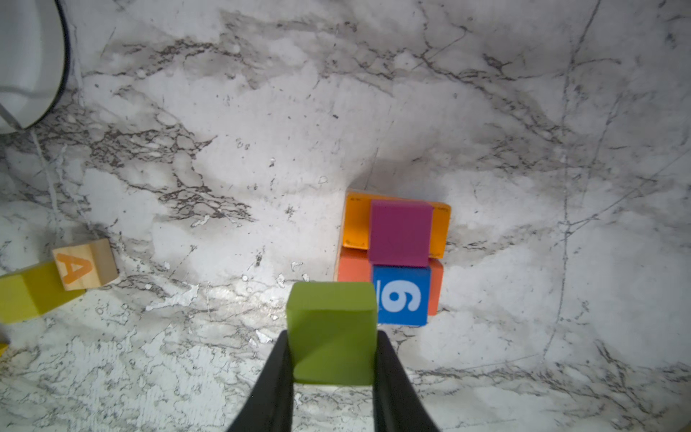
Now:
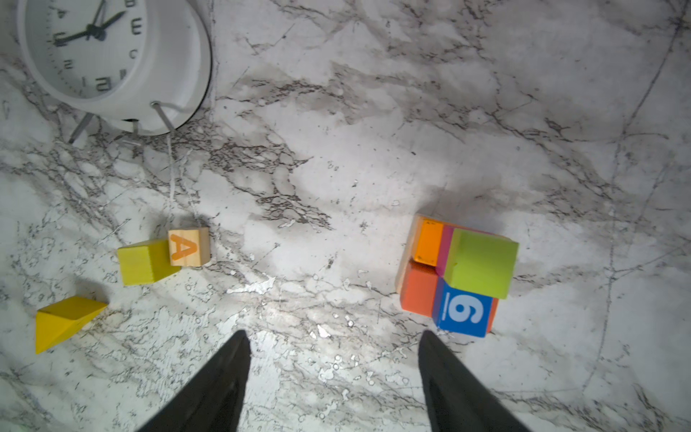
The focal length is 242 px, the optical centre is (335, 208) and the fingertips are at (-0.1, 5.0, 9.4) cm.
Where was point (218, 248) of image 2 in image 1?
[125, 261]
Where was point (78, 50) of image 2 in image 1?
out of view
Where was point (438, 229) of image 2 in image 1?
[365, 205]
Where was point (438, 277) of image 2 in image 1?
[368, 261]
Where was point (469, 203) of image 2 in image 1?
[406, 169]
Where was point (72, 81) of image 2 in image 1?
out of view
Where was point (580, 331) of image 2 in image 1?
[537, 294]
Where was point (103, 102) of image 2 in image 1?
out of view
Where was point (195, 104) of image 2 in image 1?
[54, 86]
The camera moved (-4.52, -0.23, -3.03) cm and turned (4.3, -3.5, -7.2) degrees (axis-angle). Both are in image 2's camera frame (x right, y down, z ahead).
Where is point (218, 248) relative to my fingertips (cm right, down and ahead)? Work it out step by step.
Match in image 1: (125, 261)
Lens distortion: small
Corrected for the turn = (125, 261) rotated by (-4.3, 3.5, 7.2) degrees = (141, 252)
Shift in x = 141 − 218 = -77 px
Pixels from centre = 141 − 335 = -194 px
Depth = (focal length × move right − pixels from centre × move ahead) ÷ shift = (242 × (-4.52) − (-194) × (-3.03)) ÷ (-77) = (-1093.84 − 587.82) ÷ (-77) = -1681.66 ÷ (-77) = 21.8 cm
Right of the camera ≈ -10.5 cm
Down from the camera ≈ 3.4 cm
Offset = (right, down, depth) − fingertips = (-10.5, 3.4, 21.8) − (-0.1, 5.0, 9.4) = (-10.4, -1.6, 12.4) cm
Would closing now pinch that exact spot? no
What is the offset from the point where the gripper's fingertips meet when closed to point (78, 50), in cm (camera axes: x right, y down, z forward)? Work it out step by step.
Match in image 1: out of view, so can't triangulate
Depth ≈ 17.3 cm
Right of the camera ≈ -18.5 cm
Down from the camera ≈ -10.6 cm
Offset = (right, down, depth) − fingertips = (-18.5, -10.6, 17.3) − (-0.1, 5.0, 9.4) = (-18.4, -15.6, 7.9) cm
Would closing now pinch that exact spot? no
